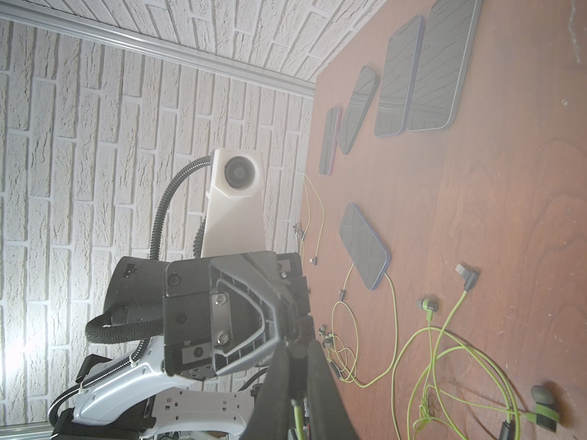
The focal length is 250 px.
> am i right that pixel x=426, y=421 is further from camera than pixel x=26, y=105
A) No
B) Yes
A
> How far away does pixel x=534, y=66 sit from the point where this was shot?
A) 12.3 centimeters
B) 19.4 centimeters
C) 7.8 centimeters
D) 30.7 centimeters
B
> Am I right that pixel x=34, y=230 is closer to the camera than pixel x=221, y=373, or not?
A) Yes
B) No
B
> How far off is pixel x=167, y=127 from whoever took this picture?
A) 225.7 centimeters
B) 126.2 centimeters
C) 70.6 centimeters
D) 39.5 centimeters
C
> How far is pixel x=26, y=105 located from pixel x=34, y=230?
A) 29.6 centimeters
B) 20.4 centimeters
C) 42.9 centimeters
A
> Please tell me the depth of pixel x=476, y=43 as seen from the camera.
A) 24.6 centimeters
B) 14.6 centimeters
A
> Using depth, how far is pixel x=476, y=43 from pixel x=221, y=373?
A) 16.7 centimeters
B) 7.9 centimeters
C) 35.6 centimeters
C
